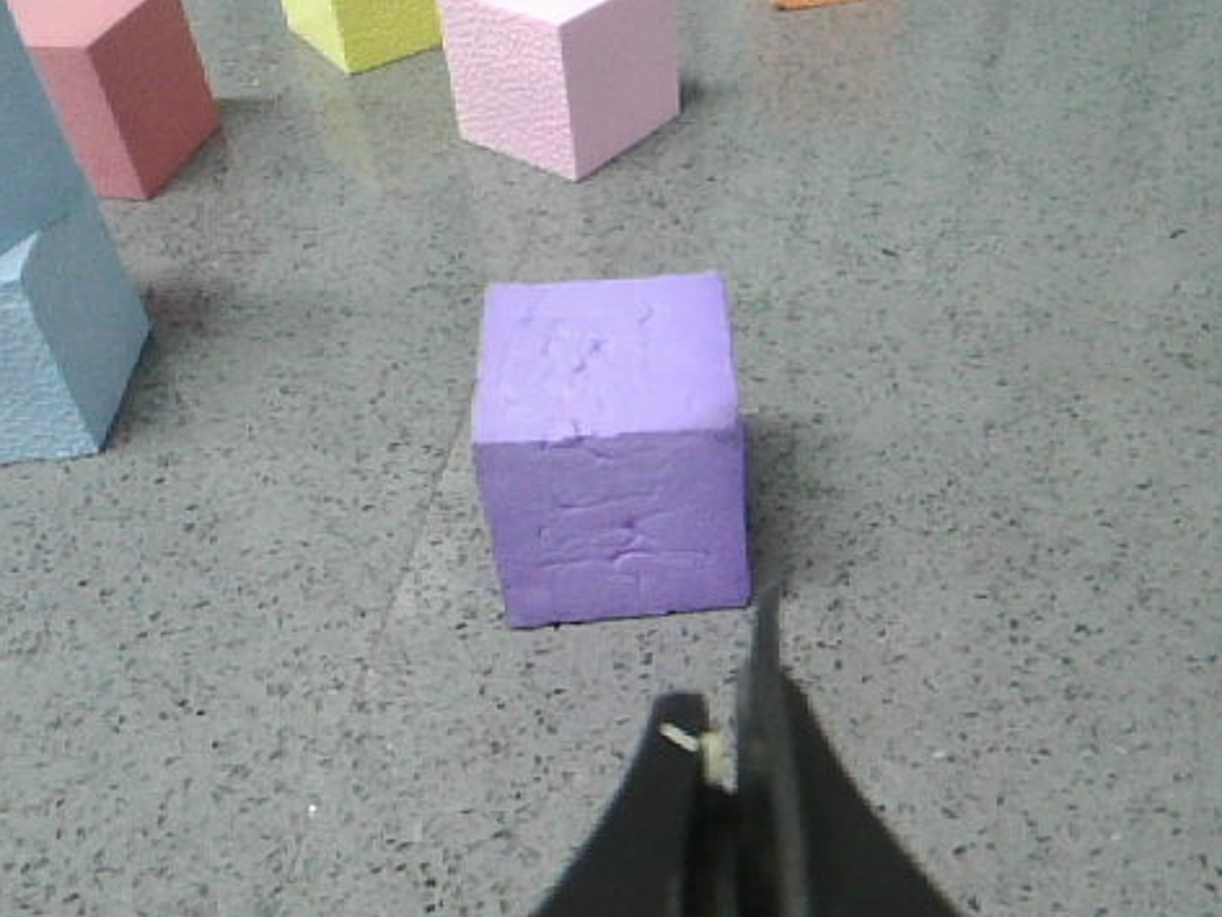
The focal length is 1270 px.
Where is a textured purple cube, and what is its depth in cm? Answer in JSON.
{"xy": [609, 441], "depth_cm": 27.0}
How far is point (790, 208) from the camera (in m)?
0.445
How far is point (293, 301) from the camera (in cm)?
41.6
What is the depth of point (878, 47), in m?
0.537
